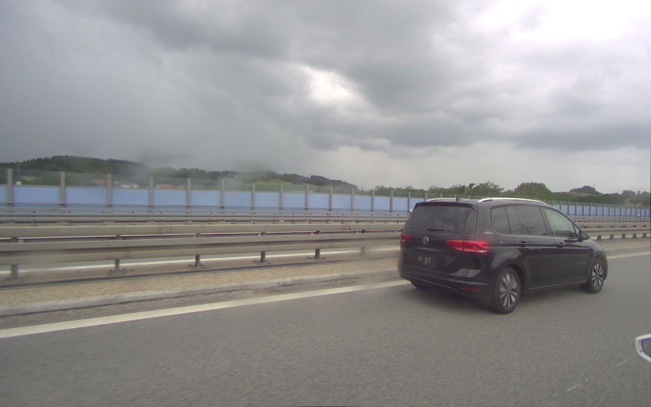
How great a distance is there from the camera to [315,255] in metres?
3.25

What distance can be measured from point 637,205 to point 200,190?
69.2m

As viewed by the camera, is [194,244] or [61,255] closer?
[61,255]

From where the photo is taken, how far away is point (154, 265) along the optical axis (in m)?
6.22

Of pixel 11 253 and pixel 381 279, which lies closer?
pixel 381 279

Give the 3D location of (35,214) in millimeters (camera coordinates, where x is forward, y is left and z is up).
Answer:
(15489, 13566, -361)

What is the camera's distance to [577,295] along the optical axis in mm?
5838

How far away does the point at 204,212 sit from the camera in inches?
762

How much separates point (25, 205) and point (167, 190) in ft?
20.4

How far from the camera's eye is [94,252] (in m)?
5.36

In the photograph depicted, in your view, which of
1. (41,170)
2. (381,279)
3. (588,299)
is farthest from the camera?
(41,170)

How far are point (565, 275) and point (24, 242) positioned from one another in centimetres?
1014

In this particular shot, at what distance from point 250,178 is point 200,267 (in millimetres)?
16238

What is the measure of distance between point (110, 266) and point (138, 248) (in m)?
1.11

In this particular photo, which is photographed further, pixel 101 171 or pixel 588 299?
pixel 101 171

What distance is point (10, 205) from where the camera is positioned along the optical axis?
15244mm

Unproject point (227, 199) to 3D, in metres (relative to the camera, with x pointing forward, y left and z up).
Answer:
(21.41, 6.43, 0.39)

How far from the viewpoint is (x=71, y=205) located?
16.3 m

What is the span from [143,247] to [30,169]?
1599 centimetres

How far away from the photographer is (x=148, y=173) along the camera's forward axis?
18.9m

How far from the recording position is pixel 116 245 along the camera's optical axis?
5561mm

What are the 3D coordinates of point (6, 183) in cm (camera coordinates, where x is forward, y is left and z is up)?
(1596, 1537, 102)

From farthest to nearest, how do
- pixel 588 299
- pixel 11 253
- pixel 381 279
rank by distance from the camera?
pixel 588 299, pixel 11 253, pixel 381 279
